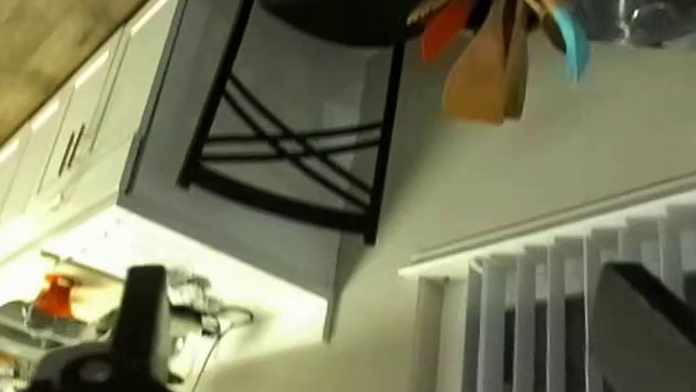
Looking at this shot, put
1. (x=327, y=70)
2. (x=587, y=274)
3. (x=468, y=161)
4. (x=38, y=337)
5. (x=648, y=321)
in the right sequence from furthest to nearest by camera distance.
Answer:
(x=38, y=337), (x=327, y=70), (x=468, y=161), (x=587, y=274), (x=648, y=321)

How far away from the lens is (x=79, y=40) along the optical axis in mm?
2720

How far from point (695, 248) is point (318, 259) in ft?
3.293

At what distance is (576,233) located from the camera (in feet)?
4.608

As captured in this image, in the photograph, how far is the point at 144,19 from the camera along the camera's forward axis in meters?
2.362

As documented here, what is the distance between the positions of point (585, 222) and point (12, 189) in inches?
85.90

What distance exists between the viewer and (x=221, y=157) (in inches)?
74.23

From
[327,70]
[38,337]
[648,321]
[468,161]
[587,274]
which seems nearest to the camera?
[648,321]

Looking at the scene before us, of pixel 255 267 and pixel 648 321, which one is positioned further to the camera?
pixel 255 267

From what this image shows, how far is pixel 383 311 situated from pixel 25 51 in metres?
1.809

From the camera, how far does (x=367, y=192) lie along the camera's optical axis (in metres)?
2.016

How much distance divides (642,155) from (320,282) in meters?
0.886

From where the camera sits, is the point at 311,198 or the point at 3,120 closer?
the point at 311,198

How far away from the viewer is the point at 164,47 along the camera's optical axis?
2042mm

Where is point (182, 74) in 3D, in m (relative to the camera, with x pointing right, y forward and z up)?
(-0.429, 2.012, 0.313)

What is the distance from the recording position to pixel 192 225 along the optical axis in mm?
1897

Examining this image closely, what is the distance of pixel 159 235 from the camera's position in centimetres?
188.2

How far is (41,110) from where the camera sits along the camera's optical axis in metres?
3.064

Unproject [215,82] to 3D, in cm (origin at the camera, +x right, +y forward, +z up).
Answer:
(-32.2, 189.5, 27.5)

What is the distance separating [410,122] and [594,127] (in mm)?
586

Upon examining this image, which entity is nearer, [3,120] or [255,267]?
[255,267]

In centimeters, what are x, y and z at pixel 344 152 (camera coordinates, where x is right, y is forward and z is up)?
(-1.3, 204.4, 11.1)

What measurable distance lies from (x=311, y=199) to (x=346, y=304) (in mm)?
278
